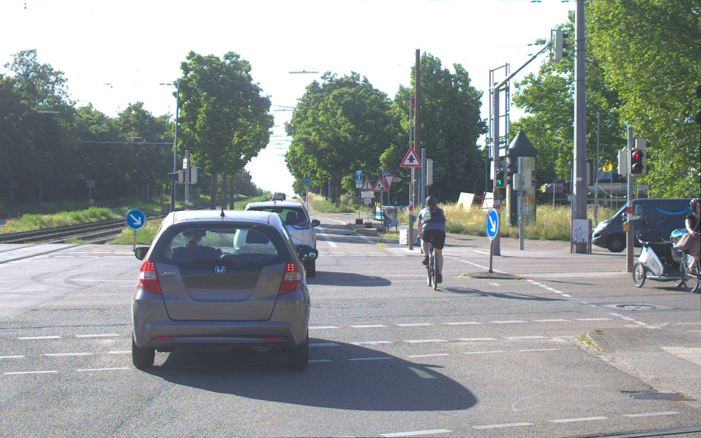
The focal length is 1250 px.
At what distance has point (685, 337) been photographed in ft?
49.9

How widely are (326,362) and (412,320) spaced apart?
4925 millimetres

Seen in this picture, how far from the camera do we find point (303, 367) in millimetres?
11388

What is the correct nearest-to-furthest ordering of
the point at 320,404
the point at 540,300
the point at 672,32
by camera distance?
1. the point at 320,404
2. the point at 540,300
3. the point at 672,32

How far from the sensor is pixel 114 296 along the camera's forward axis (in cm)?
2150

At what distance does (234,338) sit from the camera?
10.9 metres

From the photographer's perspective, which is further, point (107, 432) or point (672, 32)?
point (672, 32)

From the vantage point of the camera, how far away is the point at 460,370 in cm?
1256

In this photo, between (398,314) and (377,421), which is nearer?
(377,421)

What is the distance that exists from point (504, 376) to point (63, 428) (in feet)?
15.8

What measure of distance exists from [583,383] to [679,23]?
46.9 m

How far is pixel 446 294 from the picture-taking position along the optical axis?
2250 cm

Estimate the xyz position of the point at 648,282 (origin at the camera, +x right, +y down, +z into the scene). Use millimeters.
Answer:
(5814, 1304, 24234)

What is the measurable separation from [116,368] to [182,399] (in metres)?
2.02

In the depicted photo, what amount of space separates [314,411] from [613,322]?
8.95 meters

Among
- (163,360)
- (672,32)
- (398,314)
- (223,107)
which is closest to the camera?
(163,360)

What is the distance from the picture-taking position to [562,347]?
579 inches

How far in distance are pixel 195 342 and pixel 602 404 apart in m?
3.52

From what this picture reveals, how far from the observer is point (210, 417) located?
379 inches

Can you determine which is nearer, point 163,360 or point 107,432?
point 107,432

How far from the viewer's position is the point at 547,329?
16.8 m

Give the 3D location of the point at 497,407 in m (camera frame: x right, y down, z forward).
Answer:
(1.23, 1.58, 10.31)

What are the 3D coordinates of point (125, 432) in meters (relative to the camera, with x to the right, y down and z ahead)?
(-1.59, 1.54, 8.91)
